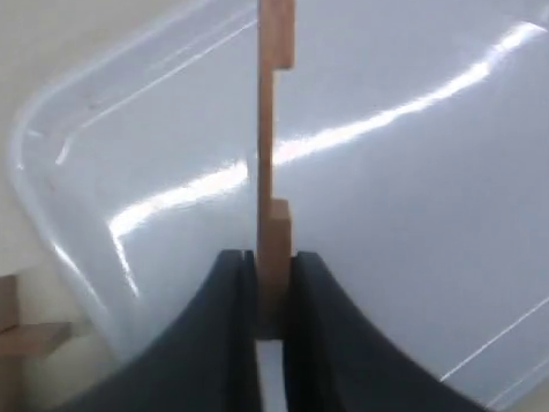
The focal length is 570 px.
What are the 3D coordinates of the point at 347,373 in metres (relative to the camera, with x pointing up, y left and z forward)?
(-0.021, -0.009, 0.073)

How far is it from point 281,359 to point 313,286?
1.3 centimetres

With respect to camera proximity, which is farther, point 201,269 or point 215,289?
point 201,269

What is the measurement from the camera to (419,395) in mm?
67

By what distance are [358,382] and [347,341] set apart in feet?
0.039

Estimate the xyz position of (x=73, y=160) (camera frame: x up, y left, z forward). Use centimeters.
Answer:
(1.7, 7.7, 21.6)

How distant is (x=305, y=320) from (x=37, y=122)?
0.563ft

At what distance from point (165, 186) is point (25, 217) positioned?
0.054 m

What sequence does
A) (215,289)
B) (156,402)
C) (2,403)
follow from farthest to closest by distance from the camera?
(2,403)
(215,289)
(156,402)

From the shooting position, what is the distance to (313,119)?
0.735ft

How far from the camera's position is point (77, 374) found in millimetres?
215

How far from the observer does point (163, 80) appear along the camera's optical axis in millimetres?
224

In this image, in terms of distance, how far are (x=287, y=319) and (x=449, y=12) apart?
186mm

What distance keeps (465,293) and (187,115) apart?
12.8cm

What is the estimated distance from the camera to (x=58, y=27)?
0.226m

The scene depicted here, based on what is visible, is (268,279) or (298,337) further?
(268,279)

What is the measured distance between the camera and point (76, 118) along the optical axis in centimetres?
21.8

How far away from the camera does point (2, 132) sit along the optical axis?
8.71 inches

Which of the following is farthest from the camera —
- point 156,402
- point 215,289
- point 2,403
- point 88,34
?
point 88,34

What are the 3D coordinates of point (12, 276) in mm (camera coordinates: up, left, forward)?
(-26, 98, 217)

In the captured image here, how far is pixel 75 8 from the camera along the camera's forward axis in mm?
226

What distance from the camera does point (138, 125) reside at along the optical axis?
0.222 metres
